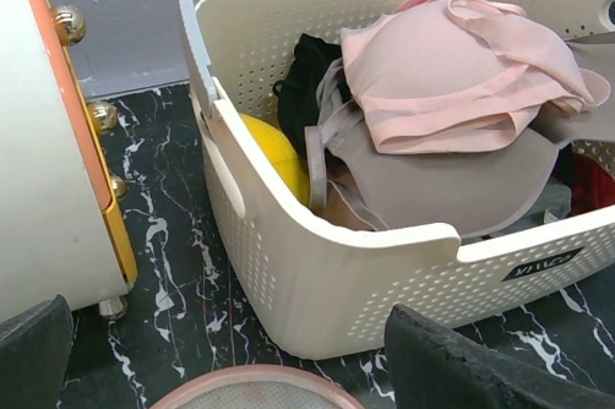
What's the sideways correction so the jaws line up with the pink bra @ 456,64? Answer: 15.2 cm to the right.
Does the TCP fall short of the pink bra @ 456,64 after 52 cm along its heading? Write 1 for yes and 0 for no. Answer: 0
